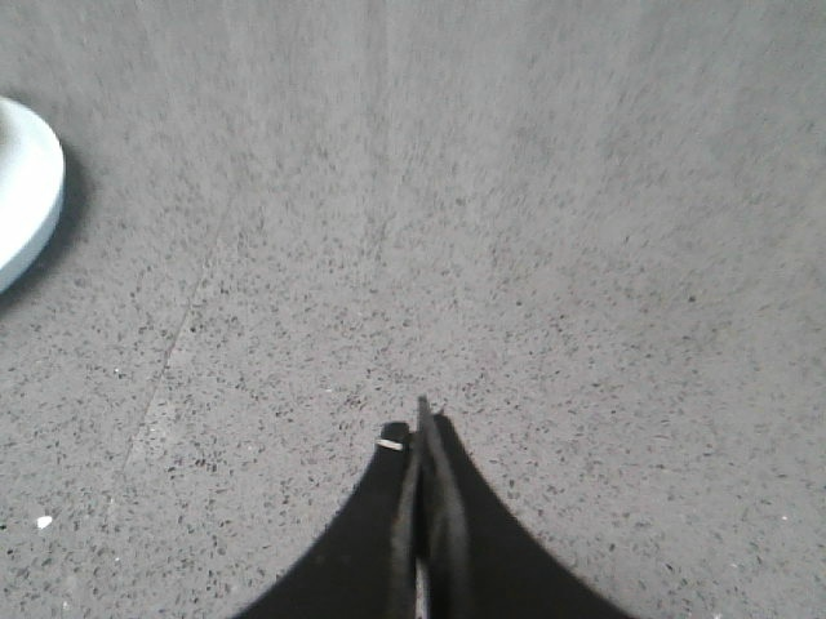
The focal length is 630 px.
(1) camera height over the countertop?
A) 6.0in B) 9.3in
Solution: B
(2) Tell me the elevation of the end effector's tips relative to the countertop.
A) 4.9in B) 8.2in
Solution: A
